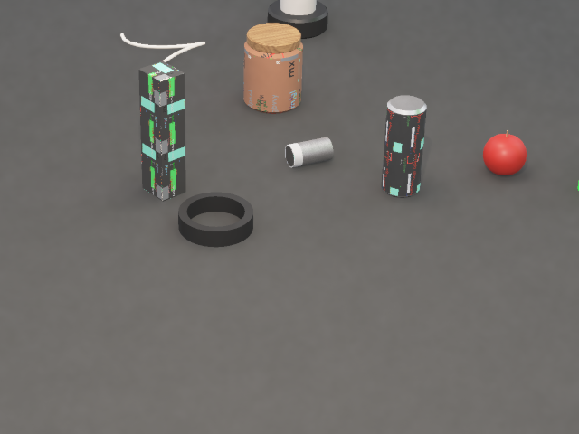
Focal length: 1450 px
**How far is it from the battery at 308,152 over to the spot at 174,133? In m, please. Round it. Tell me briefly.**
Best guess: 0.2 meters.

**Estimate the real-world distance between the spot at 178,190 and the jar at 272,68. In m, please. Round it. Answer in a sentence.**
My estimate is 0.3 meters.

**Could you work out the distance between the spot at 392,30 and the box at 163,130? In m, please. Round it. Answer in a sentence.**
My estimate is 0.7 meters.

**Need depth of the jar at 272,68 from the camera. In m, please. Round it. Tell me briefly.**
Close to 2.1 meters.

